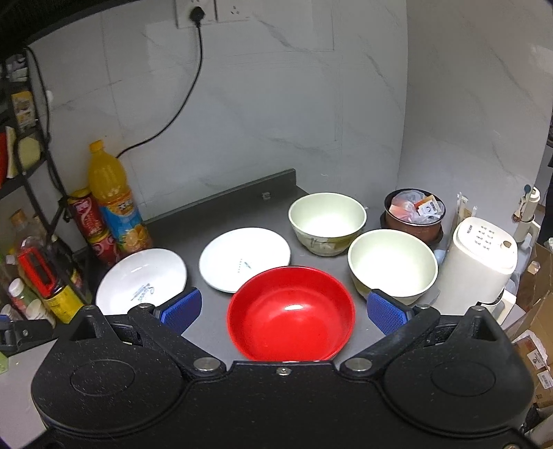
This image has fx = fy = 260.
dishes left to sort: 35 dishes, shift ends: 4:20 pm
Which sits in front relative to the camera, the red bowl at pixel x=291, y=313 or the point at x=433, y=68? The red bowl at pixel x=291, y=313.
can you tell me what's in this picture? a black gripper with blue pads reaches over a counter with a red bowl, two pale green bowls and two white plates, with bottles and cans on the left and a white appliance on the right.
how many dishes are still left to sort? 35 dishes
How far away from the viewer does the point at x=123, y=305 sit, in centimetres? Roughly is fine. 41 cm.
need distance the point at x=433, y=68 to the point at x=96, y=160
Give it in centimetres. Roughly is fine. 102 cm.
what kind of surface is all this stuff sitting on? it's all on a grey countertop up against a pale, marble-look wall.
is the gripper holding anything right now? no, the gripper is open and there's nothing held between its fingers.
